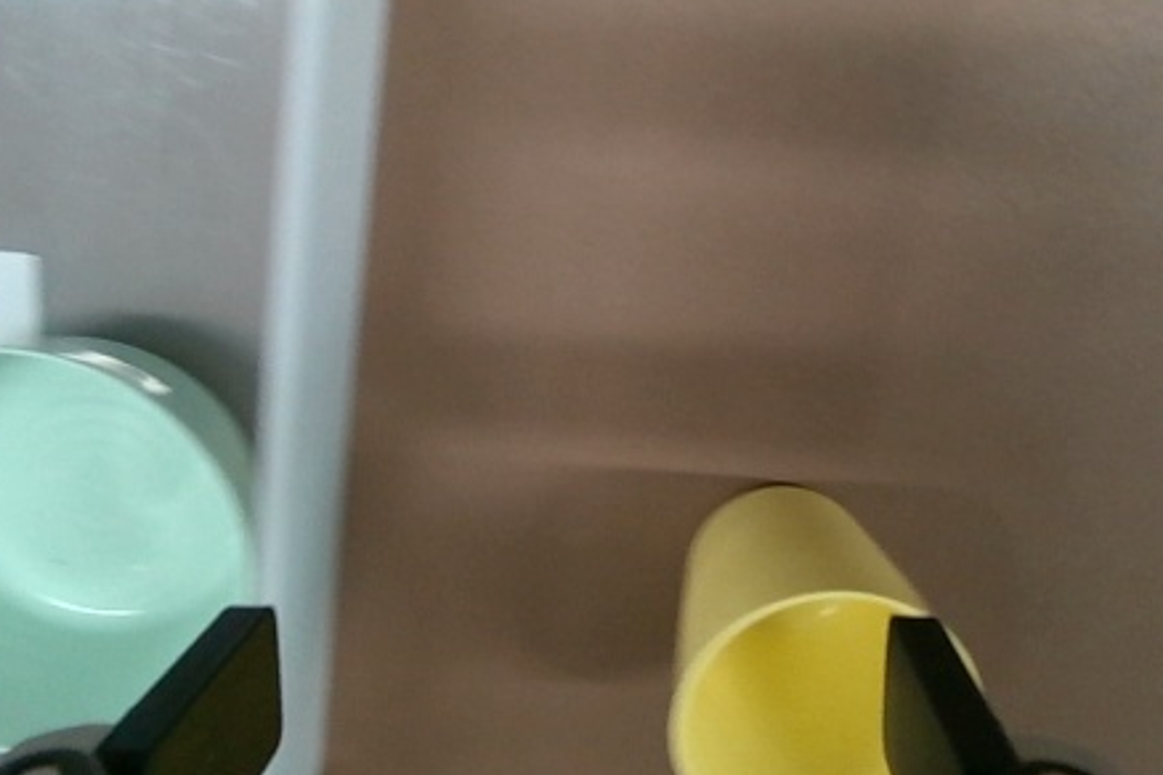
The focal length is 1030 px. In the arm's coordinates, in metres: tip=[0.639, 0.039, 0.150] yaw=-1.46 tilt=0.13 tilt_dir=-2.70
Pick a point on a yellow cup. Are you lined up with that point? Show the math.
Yellow cup: pixel (800, 696)
Going straight down, the gripper lands at: (595, 384)
Offset right in the image: about 0.060 m
Offset up in the image: about -0.094 m
Image right, in the arm's axes = (cos(yaw), sin(yaw)) = (cos(-1.46), sin(-1.46)) = (0.111, -0.994)
Image up, in the arm's axes = (-sin(yaw), cos(yaw)) = (0.994, 0.111)
Move = offset right * image right + offset up * image up = 0.060 * (0.111, -0.994) + (-0.094) * (0.994, 0.111) = (-0.087, -0.070) m
Target = tip + move = (0.639, 0.039) + (-0.087, -0.070) = (0.552, -0.031) m
Length of the move = sqrt((-0.087)^2 + (-0.070)^2) = 0.112 m
Lined up (within 0.02 m)? 0.112 >= 0.02, so no
